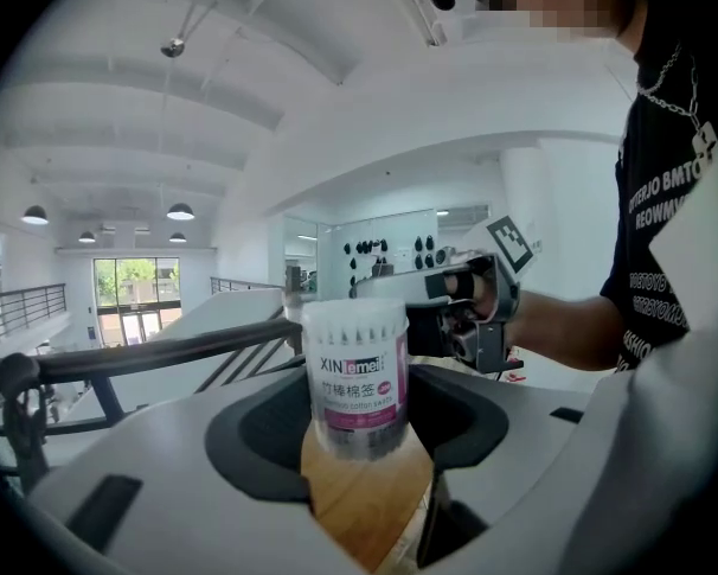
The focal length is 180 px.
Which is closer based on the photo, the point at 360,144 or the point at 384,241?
the point at 360,144

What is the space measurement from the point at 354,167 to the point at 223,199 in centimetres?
481.6

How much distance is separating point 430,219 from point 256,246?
3373mm

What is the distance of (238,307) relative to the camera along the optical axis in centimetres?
187.1

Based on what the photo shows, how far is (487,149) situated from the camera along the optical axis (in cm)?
98.0

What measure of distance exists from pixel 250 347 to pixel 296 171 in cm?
225.1

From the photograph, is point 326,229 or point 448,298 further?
point 326,229

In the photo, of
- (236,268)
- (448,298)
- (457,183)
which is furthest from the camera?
(236,268)

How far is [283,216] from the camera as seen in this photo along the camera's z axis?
323.0cm

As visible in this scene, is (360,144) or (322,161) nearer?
(360,144)

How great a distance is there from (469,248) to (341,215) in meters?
4.32

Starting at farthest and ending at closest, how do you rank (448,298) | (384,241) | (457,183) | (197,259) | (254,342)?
1. (197,259)
2. (384,241)
3. (457,183)
4. (254,342)
5. (448,298)

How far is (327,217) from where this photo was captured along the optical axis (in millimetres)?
4142

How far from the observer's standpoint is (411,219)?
320.0cm

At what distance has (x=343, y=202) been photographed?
403.1 cm

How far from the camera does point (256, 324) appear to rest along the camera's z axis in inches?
26.04

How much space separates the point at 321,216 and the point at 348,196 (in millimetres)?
802

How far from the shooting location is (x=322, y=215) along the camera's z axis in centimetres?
402.6

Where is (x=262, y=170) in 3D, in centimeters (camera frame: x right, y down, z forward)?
(-168.8, -205.2, 254.9)

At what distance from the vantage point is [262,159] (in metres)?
2.55

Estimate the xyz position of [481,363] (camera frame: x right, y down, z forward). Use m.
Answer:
(0.106, 0.066, 0.132)

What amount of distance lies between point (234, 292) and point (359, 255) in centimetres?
268.7

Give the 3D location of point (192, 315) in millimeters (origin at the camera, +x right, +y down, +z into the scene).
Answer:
(-1724, 310, 1445)
